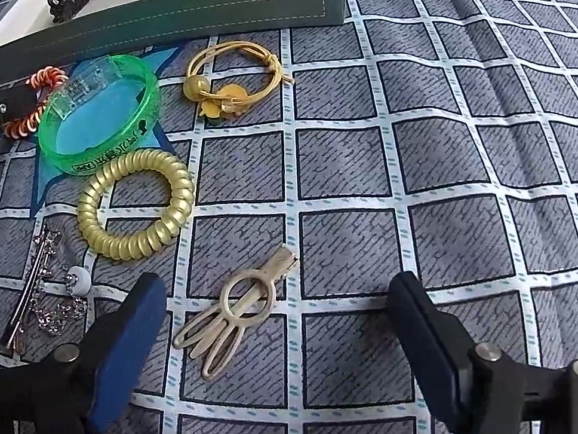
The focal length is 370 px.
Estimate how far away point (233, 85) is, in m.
0.174
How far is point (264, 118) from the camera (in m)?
0.169
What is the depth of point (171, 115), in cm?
17.9
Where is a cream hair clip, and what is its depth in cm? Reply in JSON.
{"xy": [235, 311], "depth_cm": 12.5}
